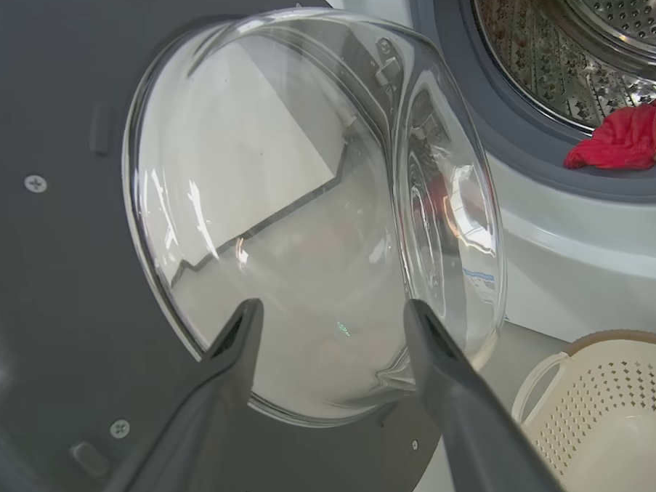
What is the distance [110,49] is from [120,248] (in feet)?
0.31

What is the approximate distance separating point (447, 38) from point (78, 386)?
410mm

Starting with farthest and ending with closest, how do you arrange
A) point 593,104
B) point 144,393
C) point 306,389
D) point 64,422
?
point 593,104 > point 306,389 > point 144,393 > point 64,422

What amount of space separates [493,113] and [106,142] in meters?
0.38

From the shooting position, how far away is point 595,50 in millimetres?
569

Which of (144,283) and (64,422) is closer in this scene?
(64,422)

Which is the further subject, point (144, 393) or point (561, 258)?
point (561, 258)

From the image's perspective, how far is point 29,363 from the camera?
0.12 meters

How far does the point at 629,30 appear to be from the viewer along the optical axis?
541 mm

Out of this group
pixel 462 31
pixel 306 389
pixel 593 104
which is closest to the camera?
pixel 306 389

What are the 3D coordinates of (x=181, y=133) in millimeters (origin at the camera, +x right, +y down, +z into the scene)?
(-72, -55, 177)

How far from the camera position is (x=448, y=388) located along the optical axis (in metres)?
0.07

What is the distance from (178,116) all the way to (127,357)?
0.381 ft

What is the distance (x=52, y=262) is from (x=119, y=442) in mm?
76

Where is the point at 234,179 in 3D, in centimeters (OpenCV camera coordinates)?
(-4.9, -3.4, 18.8)

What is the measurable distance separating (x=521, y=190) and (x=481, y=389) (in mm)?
409

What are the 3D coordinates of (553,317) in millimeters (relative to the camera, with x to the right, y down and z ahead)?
(334, 107, 522)

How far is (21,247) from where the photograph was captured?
0.423 feet

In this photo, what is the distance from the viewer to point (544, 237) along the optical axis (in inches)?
16.97

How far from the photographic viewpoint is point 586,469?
428 mm

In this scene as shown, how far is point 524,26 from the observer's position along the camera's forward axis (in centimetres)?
56.1

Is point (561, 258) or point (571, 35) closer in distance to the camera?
point (561, 258)

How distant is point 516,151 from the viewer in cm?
39.3
